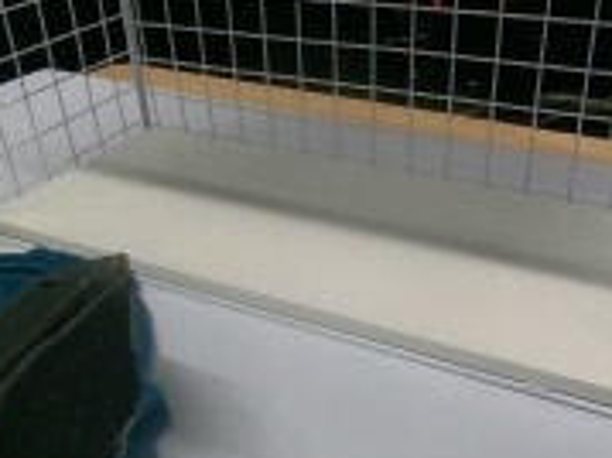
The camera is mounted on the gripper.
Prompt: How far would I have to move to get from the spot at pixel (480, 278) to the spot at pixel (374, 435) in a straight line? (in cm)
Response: 11.0

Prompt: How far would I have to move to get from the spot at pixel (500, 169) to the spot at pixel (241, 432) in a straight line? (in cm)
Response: 27.7

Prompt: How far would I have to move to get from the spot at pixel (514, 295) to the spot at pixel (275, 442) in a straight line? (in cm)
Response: 13.9

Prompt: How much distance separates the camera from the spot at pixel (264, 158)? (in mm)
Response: 513

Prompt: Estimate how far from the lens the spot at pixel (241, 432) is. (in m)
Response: 0.308

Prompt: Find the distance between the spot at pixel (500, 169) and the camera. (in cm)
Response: 49.8

